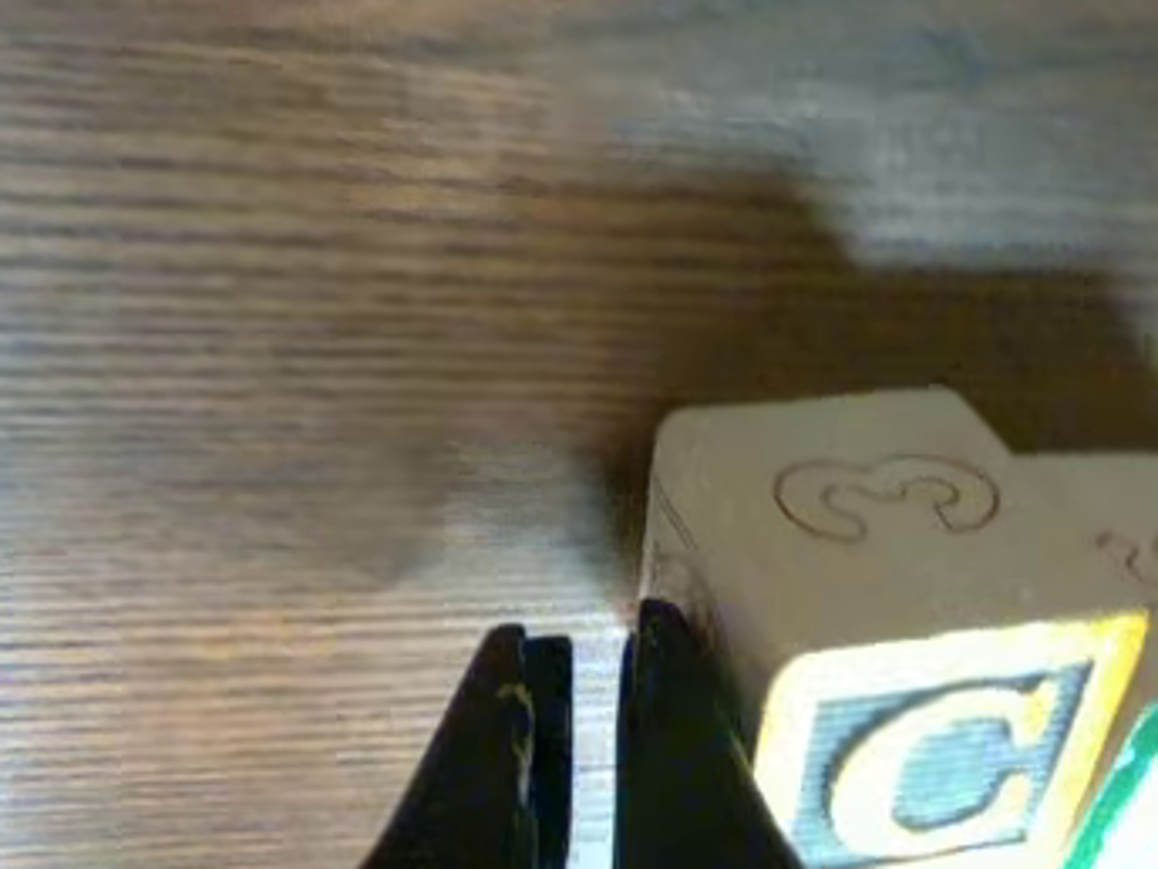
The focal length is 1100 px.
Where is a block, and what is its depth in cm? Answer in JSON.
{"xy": [907, 611], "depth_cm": 8.0}
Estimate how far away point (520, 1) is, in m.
0.079
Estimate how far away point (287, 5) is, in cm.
7.7
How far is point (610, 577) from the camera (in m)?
0.108
